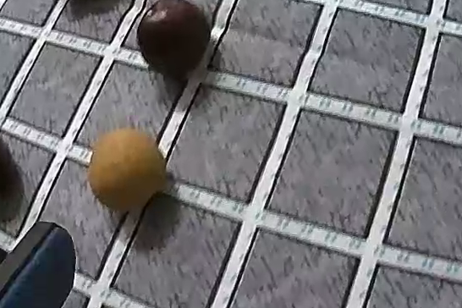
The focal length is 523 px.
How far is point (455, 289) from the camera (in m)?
0.14
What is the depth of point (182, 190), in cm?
17.0
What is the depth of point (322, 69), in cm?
18.4
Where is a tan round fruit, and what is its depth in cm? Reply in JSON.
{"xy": [126, 168], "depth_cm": 15.4}
